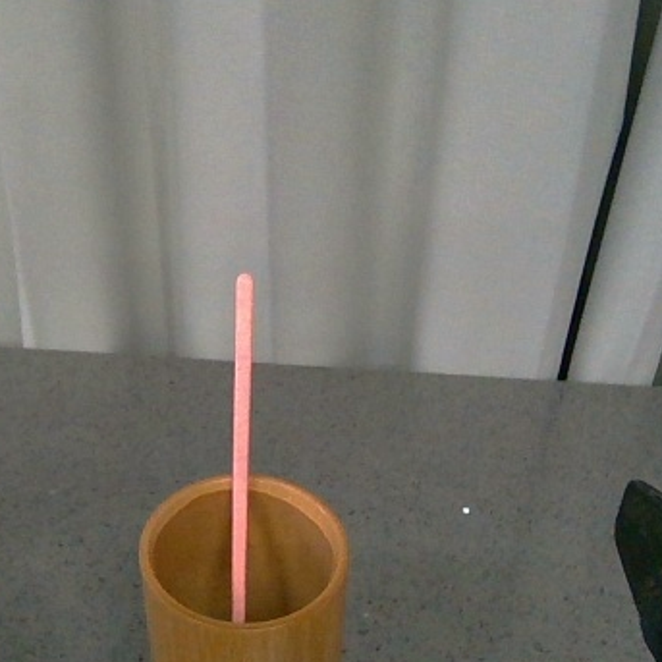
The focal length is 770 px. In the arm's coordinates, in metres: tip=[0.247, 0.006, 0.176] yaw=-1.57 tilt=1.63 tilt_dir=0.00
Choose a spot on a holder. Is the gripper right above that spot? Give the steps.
Holder: pixel (242, 651)
Where the gripper would land: below the picture
Error right in the picture ~ -0.005 m
Error up in the picture ~ 0.106 m
Picture right, in the arm's axes = (cos(yaw), sin(yaw)) = (cos(-1.57), sin(-1.57)) = (0.001, -1.000)
Picture up, in the arm's axes = (-sin(yaw), cos(yaw)) = (1.000, 0.001)
Move = error right * picture right + error up * picture up = -0.005 * (0.001, -1.000) + 0.106 * (1.000, 0.001) = (0.106, 0.005) m
New position = tip + move = (0.247, 0.006) + (0.106, 0.005) = (0.353, 0.011) m
Distance to move = sqrt(0.106**2 + 0.005**2) = 0.106 m
Lined up (within 0.02 m)? 0.106 >= 0.02, so no
